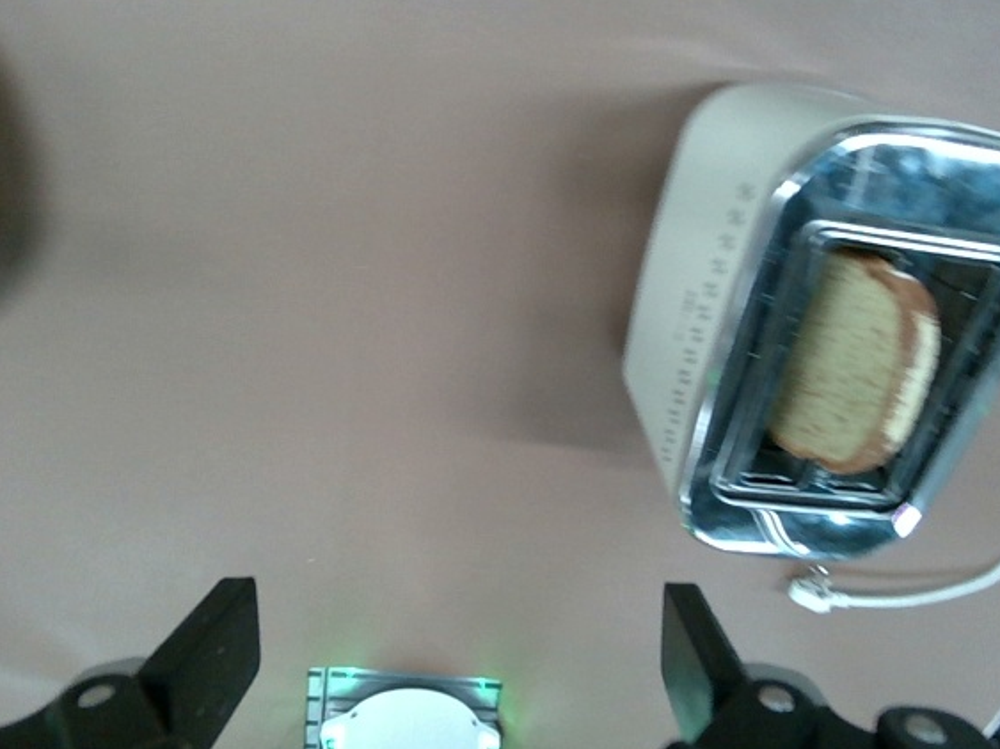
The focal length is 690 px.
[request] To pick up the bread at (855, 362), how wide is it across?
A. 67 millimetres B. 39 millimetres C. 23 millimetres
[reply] A. 67 millimetres
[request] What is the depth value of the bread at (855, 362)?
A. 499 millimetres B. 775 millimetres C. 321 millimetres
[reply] C. 321 millimetres
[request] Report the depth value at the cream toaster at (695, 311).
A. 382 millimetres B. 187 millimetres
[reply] A. 382 millimetres
